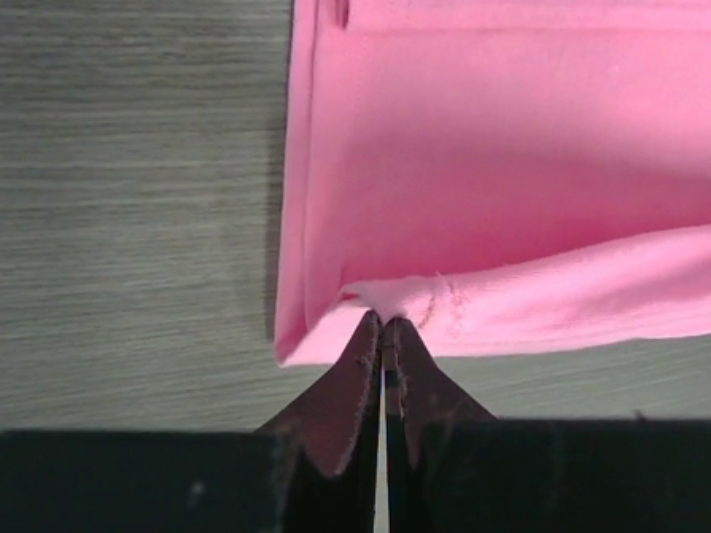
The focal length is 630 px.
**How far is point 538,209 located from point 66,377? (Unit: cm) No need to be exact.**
~19 centimetres

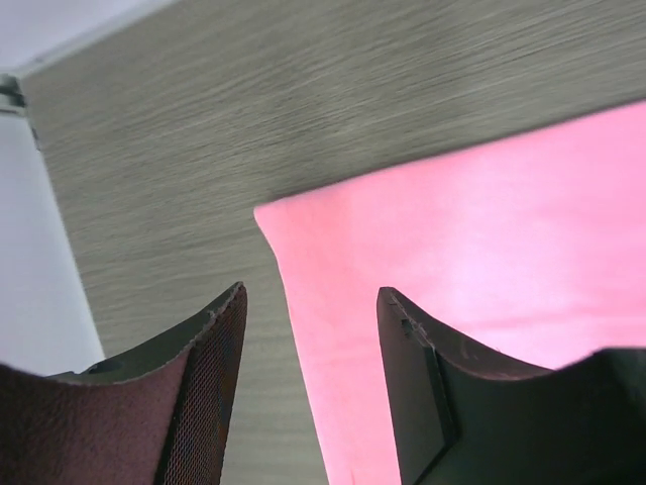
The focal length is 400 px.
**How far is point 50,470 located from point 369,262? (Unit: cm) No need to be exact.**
~22 centimetres

